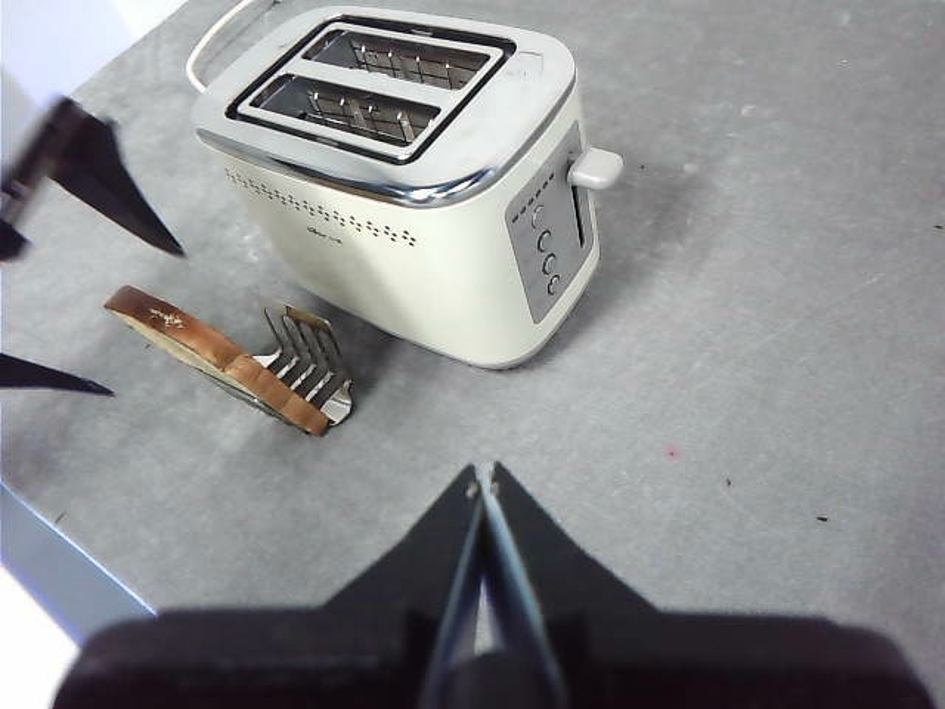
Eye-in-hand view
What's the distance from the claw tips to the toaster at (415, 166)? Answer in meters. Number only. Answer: 0.268
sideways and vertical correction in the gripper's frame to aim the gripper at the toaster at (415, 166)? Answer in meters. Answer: left: 0.037 / up: 0.036
